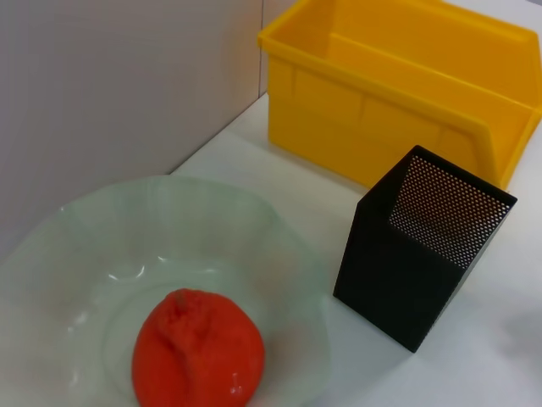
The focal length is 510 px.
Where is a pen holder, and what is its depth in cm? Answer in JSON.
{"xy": [423, 246], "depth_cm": 29.5}
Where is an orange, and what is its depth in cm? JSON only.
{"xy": [199, 357], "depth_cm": 29.6}
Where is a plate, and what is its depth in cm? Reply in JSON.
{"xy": [85, 246], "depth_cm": 37.6}
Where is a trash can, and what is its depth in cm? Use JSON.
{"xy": [398, 76], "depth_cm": 50.4}
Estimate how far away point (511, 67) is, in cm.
44.6
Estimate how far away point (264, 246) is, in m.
0.379
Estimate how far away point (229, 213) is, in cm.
39.3
